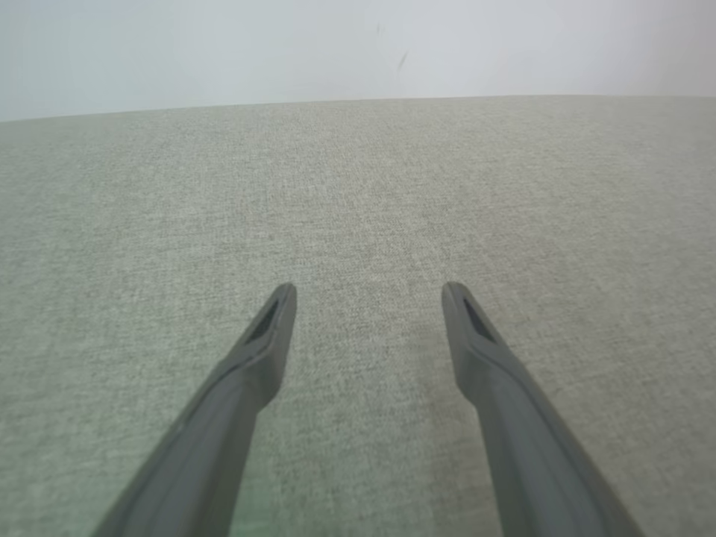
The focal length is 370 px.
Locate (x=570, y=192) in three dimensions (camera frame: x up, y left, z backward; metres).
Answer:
(0.039, -0.110, -0.186)

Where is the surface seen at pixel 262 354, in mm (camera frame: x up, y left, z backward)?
(-19, 21, -81)

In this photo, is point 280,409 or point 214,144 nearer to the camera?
point 280,409

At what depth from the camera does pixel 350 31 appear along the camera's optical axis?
17.12 inches

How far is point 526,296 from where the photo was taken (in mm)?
134

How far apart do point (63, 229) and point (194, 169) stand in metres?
0.07

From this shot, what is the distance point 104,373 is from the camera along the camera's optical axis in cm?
10.6

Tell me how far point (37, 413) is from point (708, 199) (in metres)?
0.31

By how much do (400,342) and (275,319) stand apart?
0.04m

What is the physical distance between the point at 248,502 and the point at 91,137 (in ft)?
0.77

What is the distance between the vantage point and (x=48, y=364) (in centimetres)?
10.7

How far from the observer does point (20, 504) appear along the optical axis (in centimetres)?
8.1

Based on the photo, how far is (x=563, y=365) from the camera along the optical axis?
0.11 meters

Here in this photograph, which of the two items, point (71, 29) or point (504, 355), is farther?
point (71, 29)

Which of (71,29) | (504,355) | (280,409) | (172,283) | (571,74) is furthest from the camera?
(571,74)

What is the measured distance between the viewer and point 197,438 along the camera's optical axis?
6.4 cm

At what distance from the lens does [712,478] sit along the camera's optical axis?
92mm

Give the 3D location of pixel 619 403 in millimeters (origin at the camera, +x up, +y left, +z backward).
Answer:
(-42, -81, -106)

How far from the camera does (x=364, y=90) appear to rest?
0.48 m

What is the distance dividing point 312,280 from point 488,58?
0.49 meters

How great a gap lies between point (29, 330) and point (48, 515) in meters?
0.06

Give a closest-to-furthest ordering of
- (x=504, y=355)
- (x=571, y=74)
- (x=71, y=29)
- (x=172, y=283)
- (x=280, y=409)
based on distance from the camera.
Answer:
(x=504, y=355) < (x=280, y=409) < (x=172, y=283) < (x=71, y=29) < (x=571, y=74)

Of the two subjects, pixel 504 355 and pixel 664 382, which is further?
pixel 664 382
